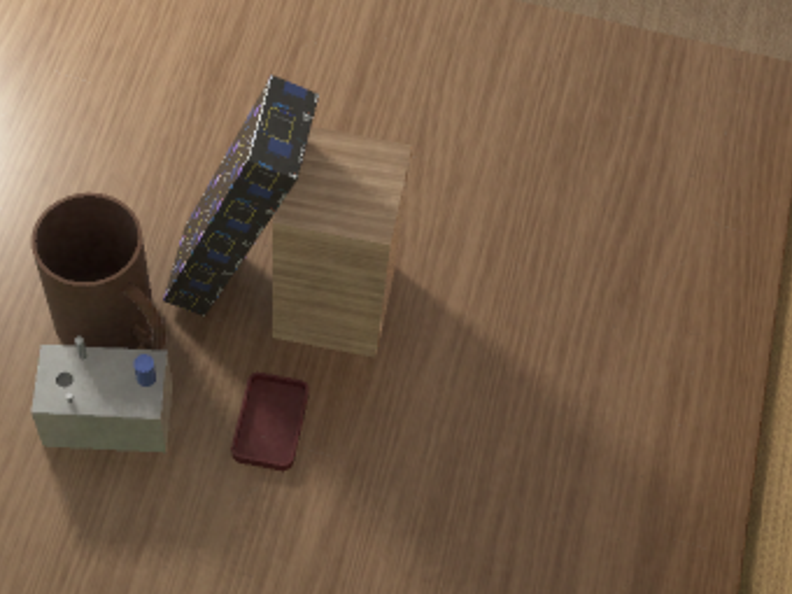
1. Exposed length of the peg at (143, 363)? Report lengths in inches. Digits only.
0.9
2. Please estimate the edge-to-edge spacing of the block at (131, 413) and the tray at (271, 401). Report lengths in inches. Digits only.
2.0
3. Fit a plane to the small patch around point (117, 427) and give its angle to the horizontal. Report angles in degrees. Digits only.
89
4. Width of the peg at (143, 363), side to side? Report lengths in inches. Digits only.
0.6
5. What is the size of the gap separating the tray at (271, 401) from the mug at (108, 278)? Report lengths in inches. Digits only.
2.8
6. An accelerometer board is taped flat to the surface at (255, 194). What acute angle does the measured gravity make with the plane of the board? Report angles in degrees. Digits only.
0
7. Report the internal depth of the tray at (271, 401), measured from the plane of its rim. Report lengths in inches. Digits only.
0.3
